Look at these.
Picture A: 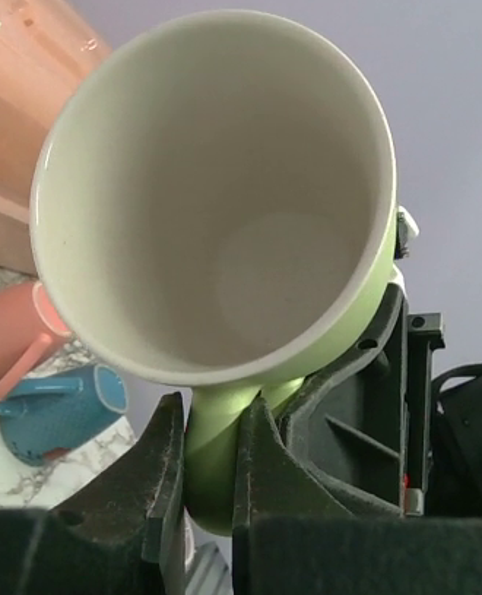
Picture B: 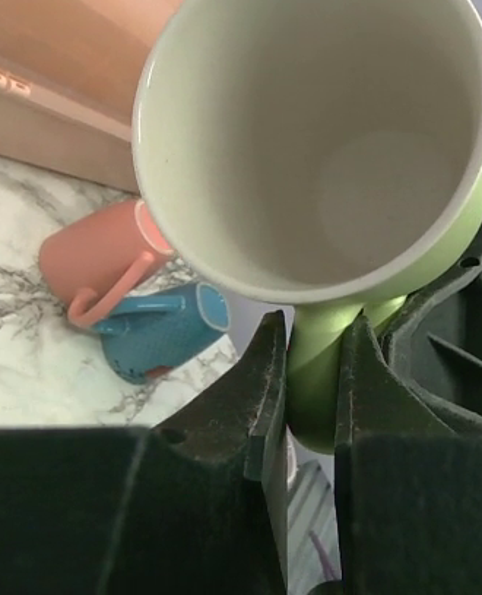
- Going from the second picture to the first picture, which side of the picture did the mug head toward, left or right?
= left
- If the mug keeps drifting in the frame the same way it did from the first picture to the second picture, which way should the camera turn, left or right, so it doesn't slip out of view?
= right
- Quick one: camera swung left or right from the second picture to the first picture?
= right
